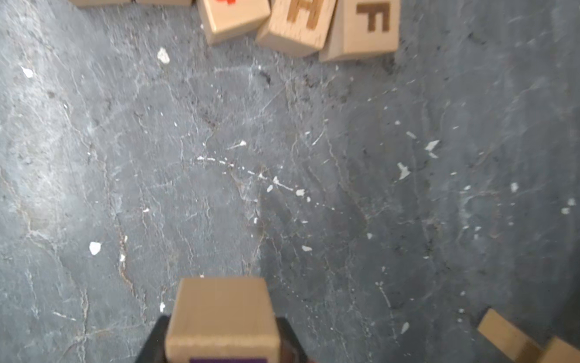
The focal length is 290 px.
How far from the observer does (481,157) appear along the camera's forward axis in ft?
0.766

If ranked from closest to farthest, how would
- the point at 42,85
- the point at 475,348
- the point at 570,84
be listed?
the point at 42,85
the point at 570,84
the point at 475,348

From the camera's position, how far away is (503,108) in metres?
0.230

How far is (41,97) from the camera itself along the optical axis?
0.132m

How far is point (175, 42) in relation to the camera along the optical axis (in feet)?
0.488

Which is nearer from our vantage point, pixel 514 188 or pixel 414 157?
pixel 414 157

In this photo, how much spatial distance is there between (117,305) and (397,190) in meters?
0.196

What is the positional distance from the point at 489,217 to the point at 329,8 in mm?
188

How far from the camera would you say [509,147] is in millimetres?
239

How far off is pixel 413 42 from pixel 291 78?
0.081m

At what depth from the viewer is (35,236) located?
0.146m

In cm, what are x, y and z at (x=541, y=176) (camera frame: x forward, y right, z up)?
(25.4, 17.5, 0.5)

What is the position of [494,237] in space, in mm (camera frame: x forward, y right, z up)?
(253, 144, -37)

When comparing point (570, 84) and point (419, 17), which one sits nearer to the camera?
point (419, 17)

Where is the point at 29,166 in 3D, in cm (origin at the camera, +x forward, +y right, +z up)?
(13.8, -14.5, 0.7)

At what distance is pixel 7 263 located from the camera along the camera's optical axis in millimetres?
144

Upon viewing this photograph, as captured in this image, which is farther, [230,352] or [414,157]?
[414,157]

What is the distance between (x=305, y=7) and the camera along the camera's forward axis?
0.141m

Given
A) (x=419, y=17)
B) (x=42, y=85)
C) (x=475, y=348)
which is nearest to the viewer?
(x=42, y=85)

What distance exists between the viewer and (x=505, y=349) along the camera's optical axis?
25.0cm

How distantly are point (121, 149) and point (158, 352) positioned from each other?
0.382 ft

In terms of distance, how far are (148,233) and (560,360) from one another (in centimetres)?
25.4

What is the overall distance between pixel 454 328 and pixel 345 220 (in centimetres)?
12.7
